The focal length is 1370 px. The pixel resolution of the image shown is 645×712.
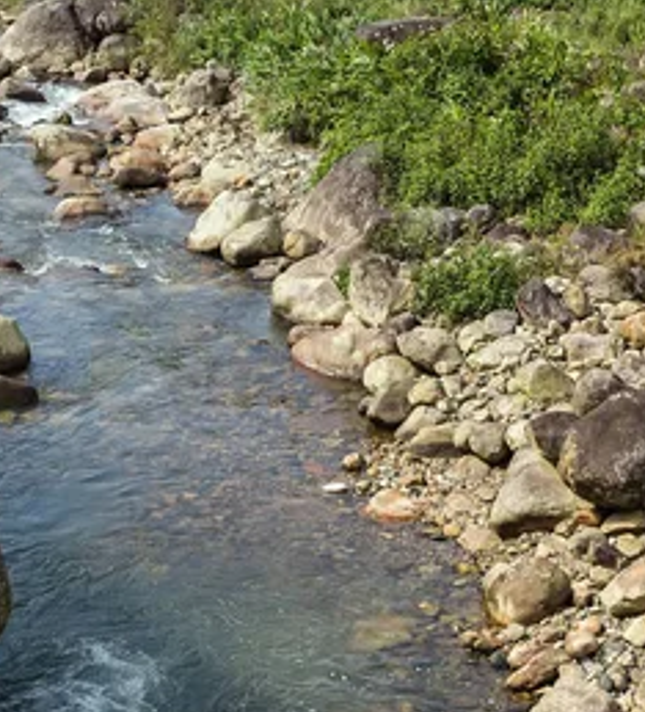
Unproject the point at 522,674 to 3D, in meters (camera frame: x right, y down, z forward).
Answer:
(1.62, 2.54, 11.45)

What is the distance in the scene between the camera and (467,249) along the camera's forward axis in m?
17.7

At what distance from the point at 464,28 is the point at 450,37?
0.53m

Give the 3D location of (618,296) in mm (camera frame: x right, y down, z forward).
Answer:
(3491, -696, 16104)

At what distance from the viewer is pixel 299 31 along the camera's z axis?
2756 cm

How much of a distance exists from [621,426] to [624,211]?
5094 mm

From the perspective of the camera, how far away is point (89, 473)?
14679 millimetres

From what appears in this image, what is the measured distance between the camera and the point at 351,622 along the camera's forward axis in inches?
486

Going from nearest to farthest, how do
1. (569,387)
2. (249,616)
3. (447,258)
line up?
(249,616), (569,387), (447,258)

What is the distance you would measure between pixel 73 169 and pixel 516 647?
50.9 feet

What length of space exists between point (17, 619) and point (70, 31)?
23.7m

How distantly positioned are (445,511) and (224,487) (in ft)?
7.62

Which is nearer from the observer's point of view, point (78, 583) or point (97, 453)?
point (78, 583)

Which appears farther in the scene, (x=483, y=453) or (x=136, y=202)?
(x=136, y=202)

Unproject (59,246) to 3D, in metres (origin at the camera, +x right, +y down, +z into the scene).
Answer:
(-4.04, -1.68, 21.23)

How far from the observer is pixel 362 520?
14.0 metres

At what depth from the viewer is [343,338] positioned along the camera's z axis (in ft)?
56.5

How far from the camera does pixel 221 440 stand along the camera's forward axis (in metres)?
15.5

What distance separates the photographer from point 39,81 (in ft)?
105

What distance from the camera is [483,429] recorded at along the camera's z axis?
48.3ft

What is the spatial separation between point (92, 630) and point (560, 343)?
634cm

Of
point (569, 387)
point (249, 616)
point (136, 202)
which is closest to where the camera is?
point (249, 616)

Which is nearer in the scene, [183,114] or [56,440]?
[56,440]
